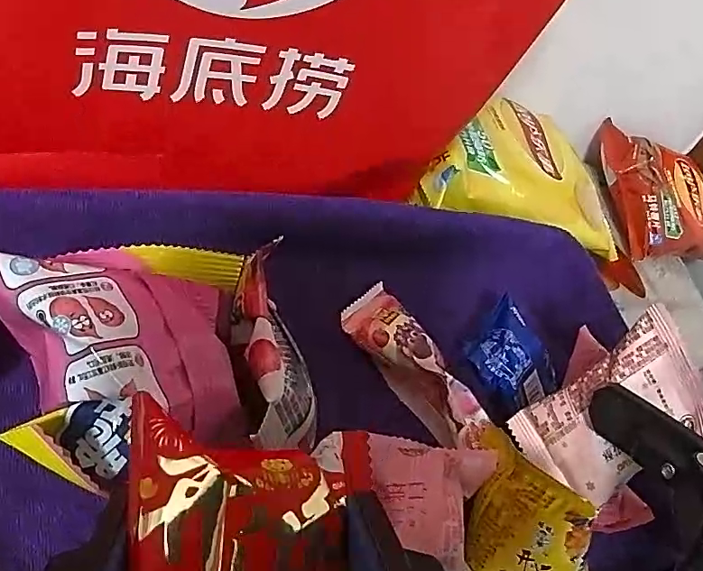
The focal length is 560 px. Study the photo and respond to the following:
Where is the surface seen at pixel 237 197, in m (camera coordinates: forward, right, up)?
(0.216, -0.044, 0.036)

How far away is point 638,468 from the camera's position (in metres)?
0.174

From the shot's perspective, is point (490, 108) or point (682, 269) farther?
point (682, 269)

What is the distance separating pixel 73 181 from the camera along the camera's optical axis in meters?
0.187

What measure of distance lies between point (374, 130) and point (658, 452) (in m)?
0.154

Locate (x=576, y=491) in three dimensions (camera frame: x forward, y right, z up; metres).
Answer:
(0.182, 0.085, -0.071)

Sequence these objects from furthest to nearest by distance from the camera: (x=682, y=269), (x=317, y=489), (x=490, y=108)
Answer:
(x=682, y=269)
(x=490, y=108)
(x=317, y=489)

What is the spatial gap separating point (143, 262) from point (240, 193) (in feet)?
0.227

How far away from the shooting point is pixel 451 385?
0.220 m

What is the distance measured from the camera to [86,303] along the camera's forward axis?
0.121 m

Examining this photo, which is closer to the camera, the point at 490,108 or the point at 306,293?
the point at 306,293

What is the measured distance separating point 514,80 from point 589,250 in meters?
0.130

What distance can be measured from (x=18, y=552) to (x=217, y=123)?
16.0 centimetres

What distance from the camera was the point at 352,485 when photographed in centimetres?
11.3

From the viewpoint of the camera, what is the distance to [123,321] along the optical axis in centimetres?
12.3

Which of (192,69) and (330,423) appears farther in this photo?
(330,423)

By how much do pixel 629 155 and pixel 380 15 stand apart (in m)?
0.355

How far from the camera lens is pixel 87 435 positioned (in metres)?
0.118

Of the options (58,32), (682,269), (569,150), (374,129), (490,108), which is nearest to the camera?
(58,32)

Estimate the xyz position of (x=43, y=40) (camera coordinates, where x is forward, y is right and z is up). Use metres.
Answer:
(0.138, -0.088, 0.079)

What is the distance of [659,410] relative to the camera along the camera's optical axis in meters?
0.155

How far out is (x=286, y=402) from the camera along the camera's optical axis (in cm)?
14.6

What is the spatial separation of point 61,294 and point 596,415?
0.166m
